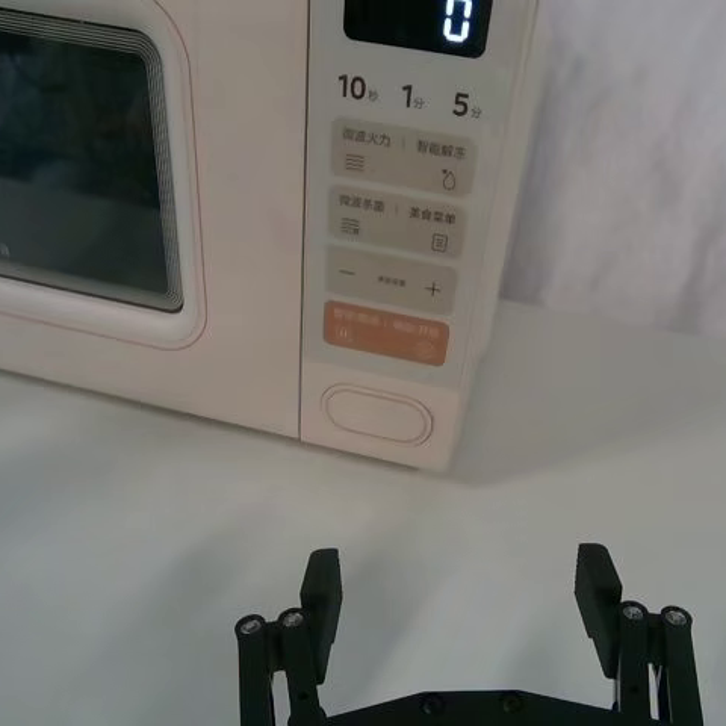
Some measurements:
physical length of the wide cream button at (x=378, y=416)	56 millimetres
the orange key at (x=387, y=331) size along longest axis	58 millimetres
